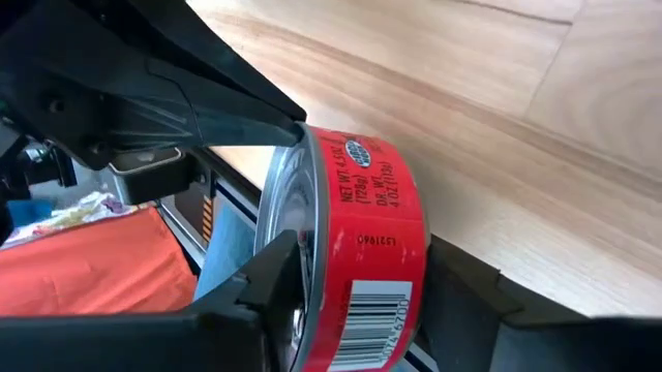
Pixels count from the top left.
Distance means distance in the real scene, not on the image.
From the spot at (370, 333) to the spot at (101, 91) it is 105 millimeters.
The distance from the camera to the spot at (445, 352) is 79 millimeters.
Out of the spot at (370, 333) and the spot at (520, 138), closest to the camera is the spot at (370, 333).
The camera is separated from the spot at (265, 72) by 183 millimeters.
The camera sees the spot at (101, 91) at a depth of 102 millimeters.
